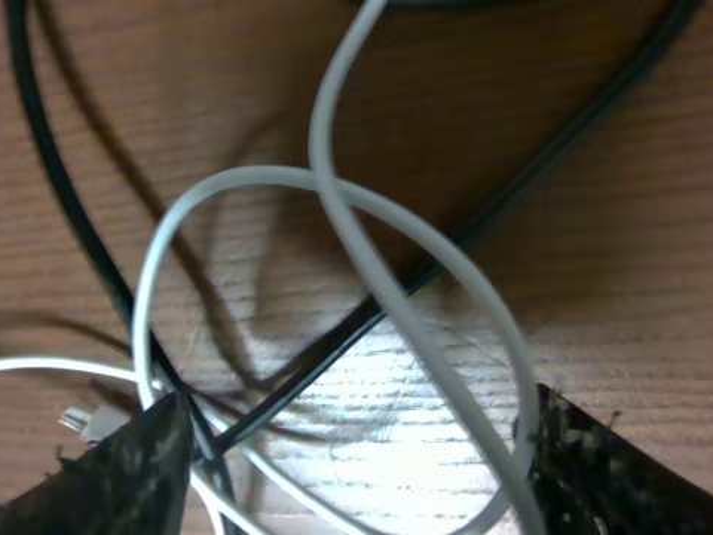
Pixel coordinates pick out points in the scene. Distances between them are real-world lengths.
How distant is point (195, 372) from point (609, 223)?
0.108 metres

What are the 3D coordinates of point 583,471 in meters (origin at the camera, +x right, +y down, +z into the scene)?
(0.031, 0.028, 0.066)

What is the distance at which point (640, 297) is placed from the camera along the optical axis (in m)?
0.110

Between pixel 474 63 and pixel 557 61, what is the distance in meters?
0.017

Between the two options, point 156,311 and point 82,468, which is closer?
point 82,468

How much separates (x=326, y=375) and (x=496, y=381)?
4.2 centimetres

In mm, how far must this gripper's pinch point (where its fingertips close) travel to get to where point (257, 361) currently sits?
39

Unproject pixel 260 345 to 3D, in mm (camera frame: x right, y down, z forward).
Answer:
(-25, 20, 124)

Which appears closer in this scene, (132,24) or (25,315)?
(132,24)

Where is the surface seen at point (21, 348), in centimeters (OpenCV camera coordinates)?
(-9.5, 2.3, 13.3)

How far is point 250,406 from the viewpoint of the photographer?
12.8cm

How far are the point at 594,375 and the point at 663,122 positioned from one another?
58mm

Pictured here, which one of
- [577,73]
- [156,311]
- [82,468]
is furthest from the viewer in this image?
[156,311]

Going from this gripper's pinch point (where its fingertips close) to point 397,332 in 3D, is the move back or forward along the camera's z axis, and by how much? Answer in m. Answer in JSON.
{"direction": "forward", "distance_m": 0.023}

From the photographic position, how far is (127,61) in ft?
0.365

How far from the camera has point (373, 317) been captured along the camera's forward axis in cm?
11.8

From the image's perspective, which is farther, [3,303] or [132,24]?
[3,303]

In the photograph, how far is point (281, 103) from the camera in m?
0.109

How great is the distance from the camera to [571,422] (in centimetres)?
7.4

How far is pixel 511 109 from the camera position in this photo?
0.342 ft

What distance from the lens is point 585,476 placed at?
0.065 meters

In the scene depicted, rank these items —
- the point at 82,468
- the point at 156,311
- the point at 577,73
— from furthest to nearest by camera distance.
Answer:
1. the point at 156,311
2. the point at 577,73
3. the point at 82,468

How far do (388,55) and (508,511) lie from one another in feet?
0.379

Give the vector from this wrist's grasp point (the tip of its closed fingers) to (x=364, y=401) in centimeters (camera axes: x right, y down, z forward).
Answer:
(0.5, 0.0, 2.9)

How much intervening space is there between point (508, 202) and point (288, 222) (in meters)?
0.051

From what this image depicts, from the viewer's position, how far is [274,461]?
13.2 cm

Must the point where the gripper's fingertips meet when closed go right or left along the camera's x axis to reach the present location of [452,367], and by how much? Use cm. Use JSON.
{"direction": "right", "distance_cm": 2.6}
